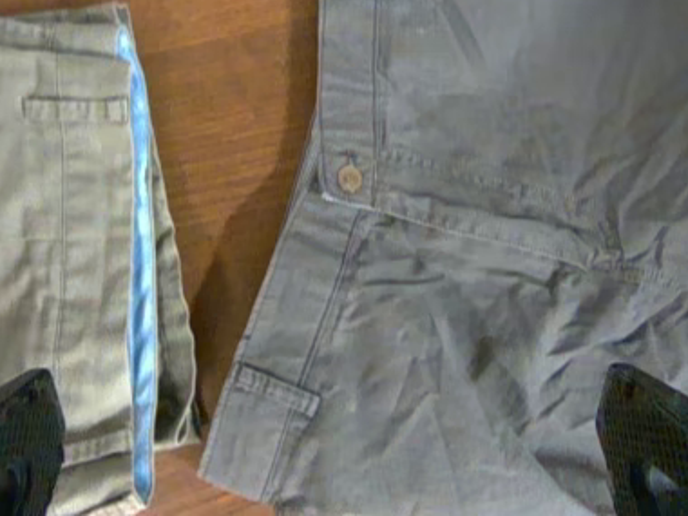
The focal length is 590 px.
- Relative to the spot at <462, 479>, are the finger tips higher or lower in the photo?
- Higher.
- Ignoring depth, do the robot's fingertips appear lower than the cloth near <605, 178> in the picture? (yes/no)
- Yes.
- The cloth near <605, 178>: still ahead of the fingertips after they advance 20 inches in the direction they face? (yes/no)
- No.
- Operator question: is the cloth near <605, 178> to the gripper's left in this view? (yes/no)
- No.
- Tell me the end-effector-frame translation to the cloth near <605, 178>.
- Right: 6.7 inches / down: 3.4 inches / forward: 10.6 inches.
